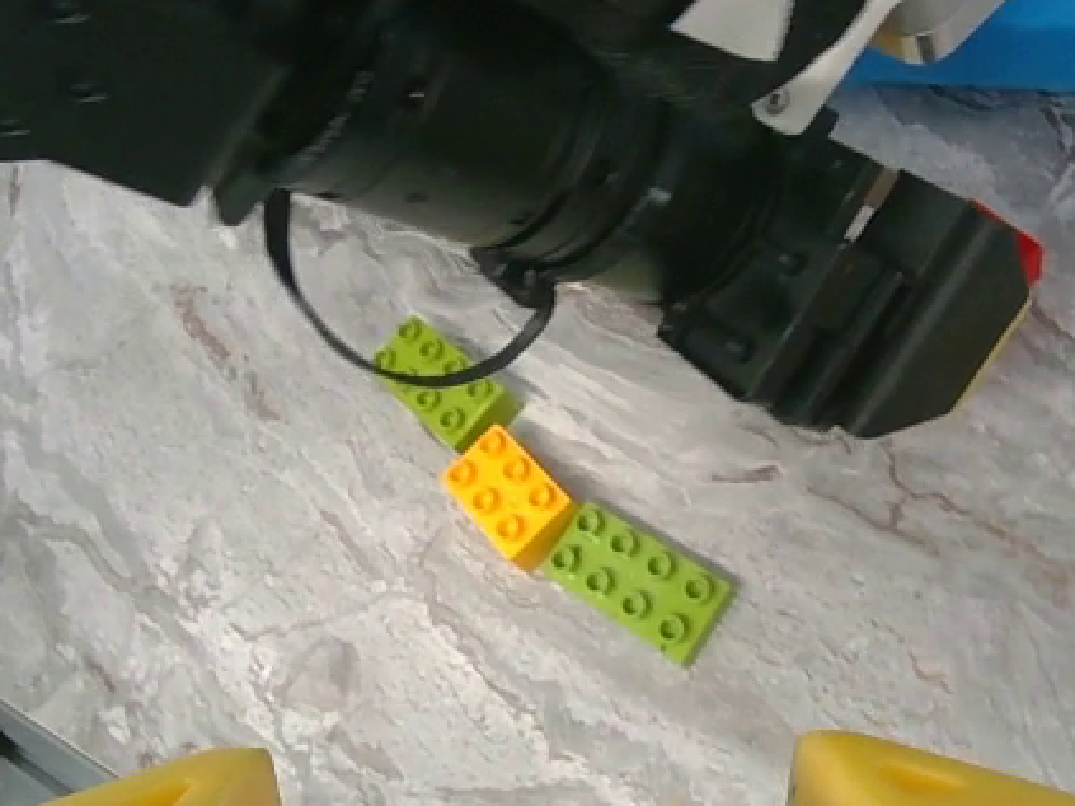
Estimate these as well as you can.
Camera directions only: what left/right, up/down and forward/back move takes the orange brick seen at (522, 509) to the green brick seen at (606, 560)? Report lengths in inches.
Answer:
1.2 in to the right, 0.7 in down, 0.4 in back.
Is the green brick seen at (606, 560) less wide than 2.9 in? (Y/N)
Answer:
Y.
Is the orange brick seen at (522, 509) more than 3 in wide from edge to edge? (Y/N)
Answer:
N.
